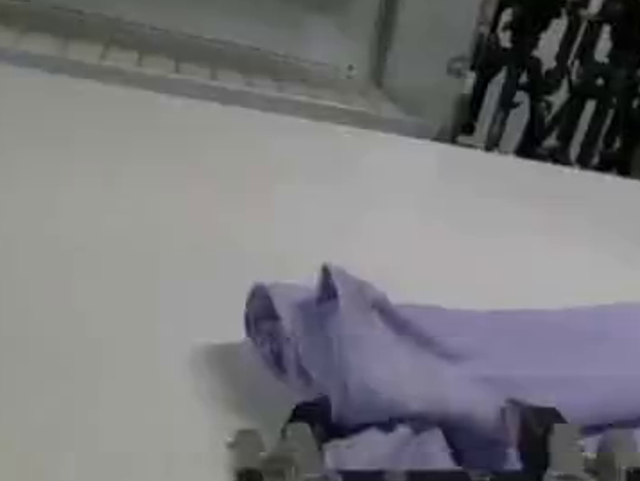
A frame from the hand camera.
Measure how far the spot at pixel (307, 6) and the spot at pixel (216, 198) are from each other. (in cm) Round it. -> Roughly 104 centimetres.
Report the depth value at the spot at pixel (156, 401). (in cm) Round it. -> Roughly 21 centimetres.
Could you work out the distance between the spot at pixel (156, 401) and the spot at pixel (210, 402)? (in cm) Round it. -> Roughly 2 centimetres.
